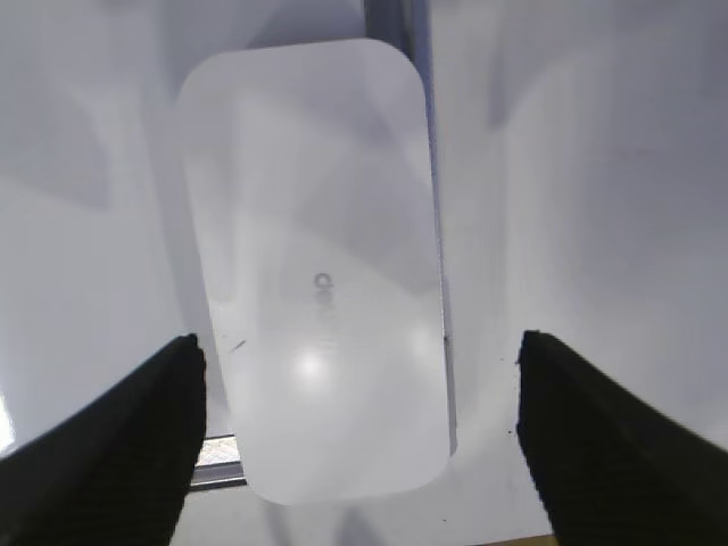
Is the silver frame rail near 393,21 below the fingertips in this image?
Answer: No
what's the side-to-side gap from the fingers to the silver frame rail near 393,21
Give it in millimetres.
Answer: Right 11 mm
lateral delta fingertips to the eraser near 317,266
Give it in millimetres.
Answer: Left 11 mm
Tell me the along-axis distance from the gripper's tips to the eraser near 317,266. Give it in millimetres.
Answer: About 36 mm
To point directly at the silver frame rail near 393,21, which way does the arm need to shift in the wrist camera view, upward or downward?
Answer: Up
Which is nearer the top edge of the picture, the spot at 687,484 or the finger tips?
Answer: The finger tips
